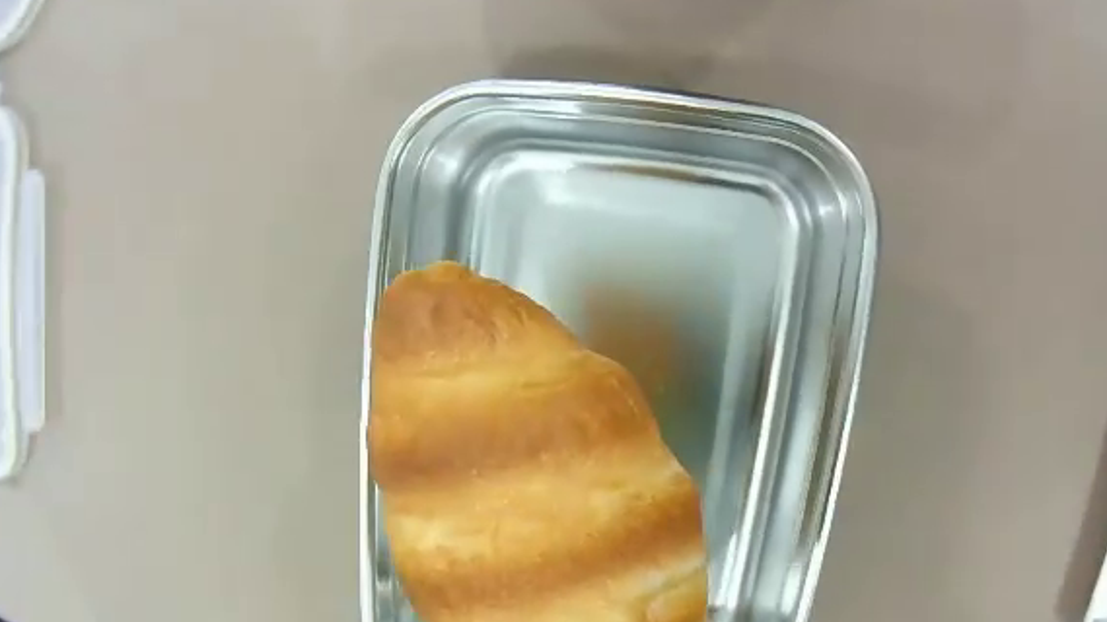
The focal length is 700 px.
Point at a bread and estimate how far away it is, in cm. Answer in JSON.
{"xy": [545, 519], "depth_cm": 9.5}
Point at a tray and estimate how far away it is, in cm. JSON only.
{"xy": [695, 232], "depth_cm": 21.3}
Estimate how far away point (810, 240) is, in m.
0.20
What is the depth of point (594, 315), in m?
0.23
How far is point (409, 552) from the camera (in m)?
0.10
